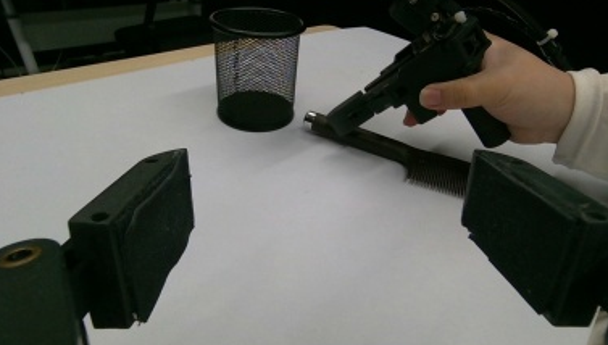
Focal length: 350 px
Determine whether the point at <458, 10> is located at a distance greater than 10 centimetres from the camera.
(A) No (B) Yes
(B)
